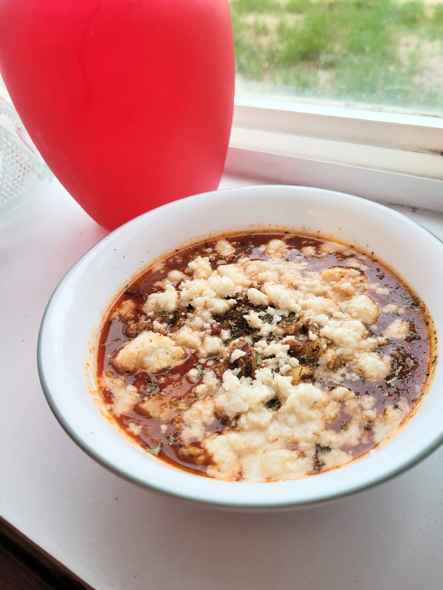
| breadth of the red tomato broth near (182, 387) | 12.3 centimeters |
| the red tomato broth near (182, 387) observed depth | 25.6 centimeters |
